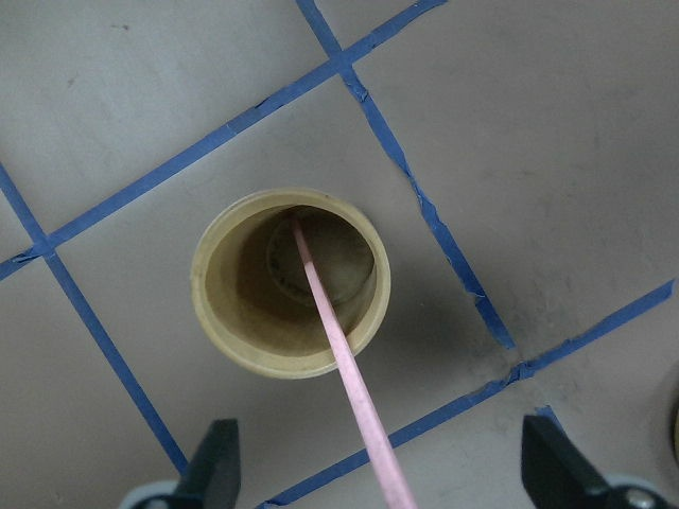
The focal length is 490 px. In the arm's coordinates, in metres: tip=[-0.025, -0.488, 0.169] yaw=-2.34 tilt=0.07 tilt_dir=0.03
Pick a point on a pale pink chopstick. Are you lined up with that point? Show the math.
Pale pink chopstick: at (393, 481)
Spot straight below the gripper: (378, 435)
Error right in the image ≈ 0.004 m
Error up in the image ≈ -0.006 m
Image right, in the arm's axes = (cos(yaw), sin(yaw)) = (cos(-2.34), sin(-2.34)) = (-0.696, -0.718)
Image up, in the arm's axes = (-sin(yaw), cos(yaw)) = (0.718, -0.696)
Move = error right × image right + error up × image up = 0.004 × (-0.696, -0.718) + (-0.006) × (0.718, -0.696) = (-0.007, 0.001) m
Target = tip + move = (-0.025, -0.488) + (-0.007, 0.001) = (-0.032, -0.487) m
Length of the move = √((-0.007)² + 0.001²) = 0.007 m
Lined up (within 0.02 m)? 0.007 < 0.02, so yes
